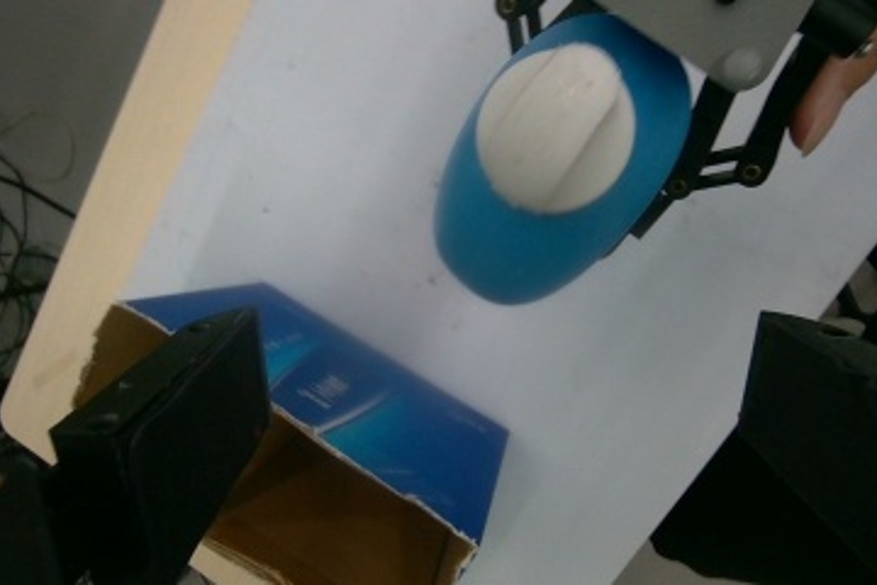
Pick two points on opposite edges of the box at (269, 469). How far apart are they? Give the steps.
Real size ~ 17.8 cm
Edge pixels: (220, 551), (350, 336)
Size in the image = sqrt((350 - 220)**2 + (551 - 336)**2) = 251 px
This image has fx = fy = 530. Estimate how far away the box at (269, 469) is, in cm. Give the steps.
Depth = focal length * real size / size in the image = 530 * 17.8 / 251 = 37.6 cm
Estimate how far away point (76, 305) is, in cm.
52.3
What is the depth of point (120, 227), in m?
0.50
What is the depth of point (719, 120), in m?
0.16
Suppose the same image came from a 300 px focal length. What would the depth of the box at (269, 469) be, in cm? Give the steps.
Depth = focal length * real size / size in the image = 300 * 17.8 / 251 = 21.3 cm
